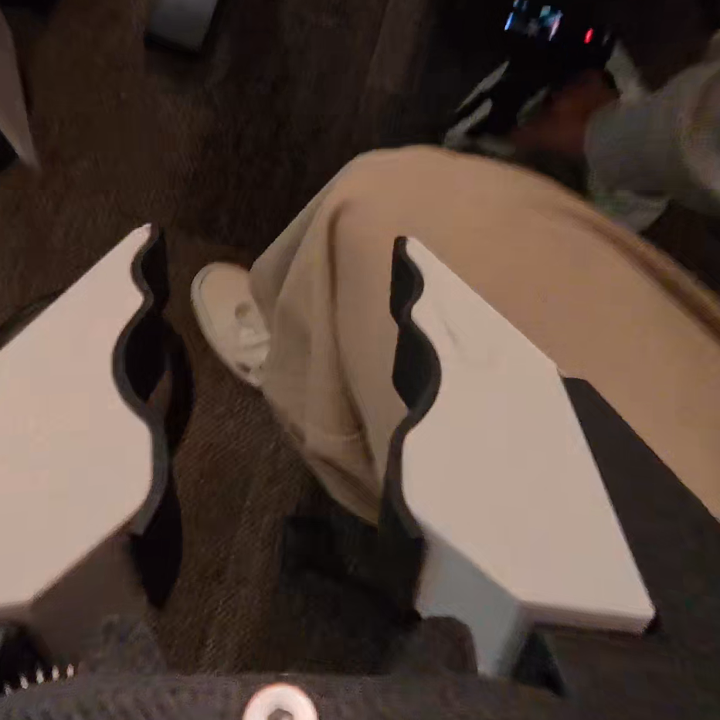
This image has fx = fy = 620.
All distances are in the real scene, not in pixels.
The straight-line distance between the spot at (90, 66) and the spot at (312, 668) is 789 millimeters.
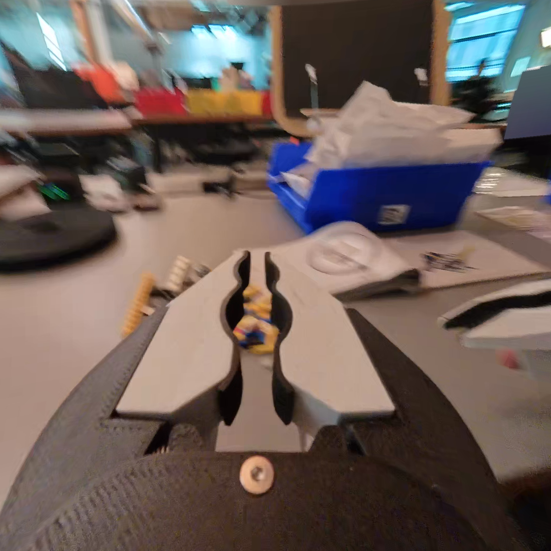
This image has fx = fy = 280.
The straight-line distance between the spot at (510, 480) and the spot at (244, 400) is 165 millimeters.
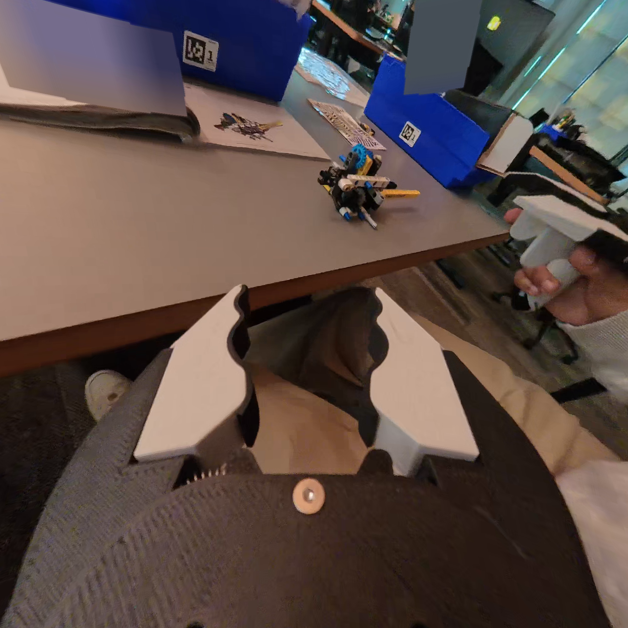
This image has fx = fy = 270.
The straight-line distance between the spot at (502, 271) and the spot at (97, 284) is 3000 millimeters.
